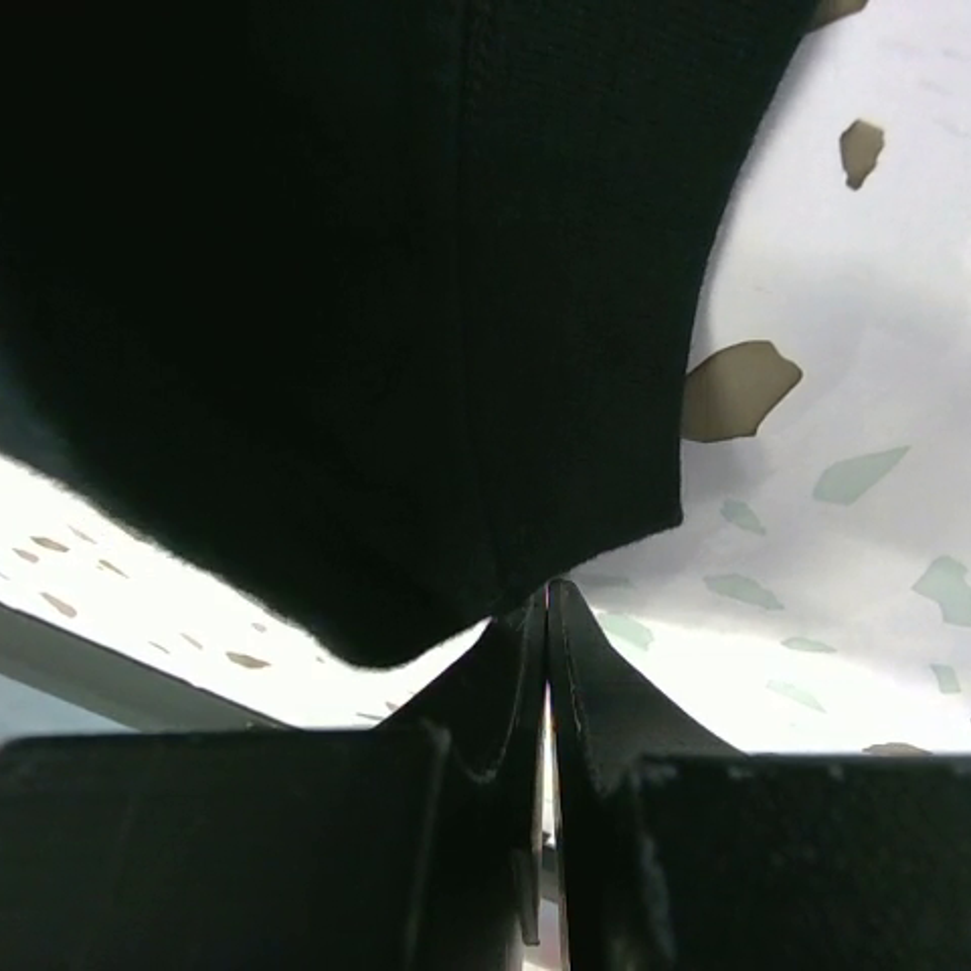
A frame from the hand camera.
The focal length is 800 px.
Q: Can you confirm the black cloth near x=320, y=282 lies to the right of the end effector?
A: Nope.
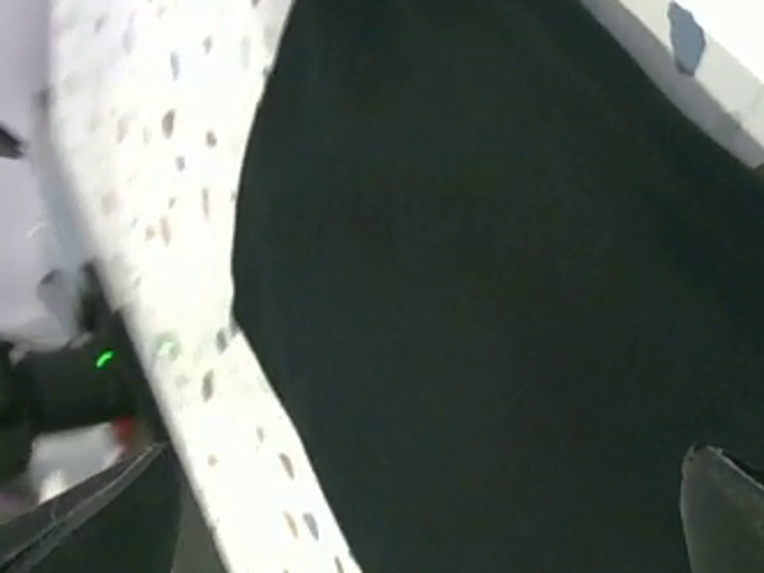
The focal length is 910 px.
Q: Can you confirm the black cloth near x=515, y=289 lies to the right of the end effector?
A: Yep.
